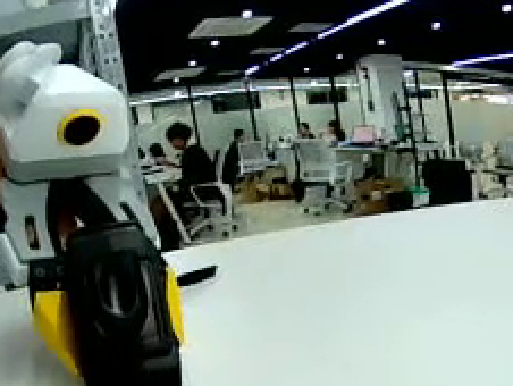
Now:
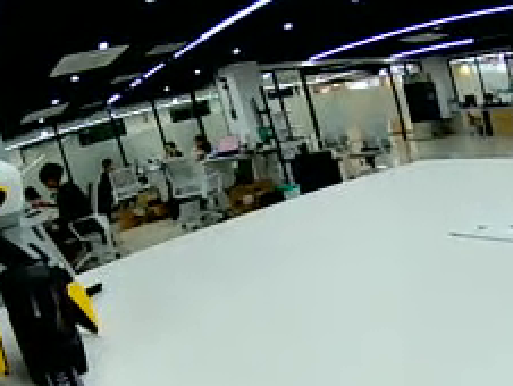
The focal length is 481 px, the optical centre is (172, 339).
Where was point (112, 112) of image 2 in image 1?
[248, 83]
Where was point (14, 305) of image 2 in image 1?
[79, 287]
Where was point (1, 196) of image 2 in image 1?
[92, 127]
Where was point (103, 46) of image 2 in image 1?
[246, 14]
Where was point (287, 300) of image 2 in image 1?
[486, 357]
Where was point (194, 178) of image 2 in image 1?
[323, 163]
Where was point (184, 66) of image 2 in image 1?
[327, 49]
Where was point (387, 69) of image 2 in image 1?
out of view
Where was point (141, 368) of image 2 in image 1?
out of view
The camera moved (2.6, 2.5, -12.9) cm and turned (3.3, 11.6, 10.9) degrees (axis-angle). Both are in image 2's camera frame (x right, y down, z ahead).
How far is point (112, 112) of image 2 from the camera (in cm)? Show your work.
Match in image 1: (248, 83)
Lens distortion: too large to triangulate
Estimated depth ~ 529.2 cm
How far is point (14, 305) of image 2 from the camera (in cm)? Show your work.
Match in image 1: (79, 287)
Lens distortion: too large to triangulate
Estimated depth ~ 33.0 cm
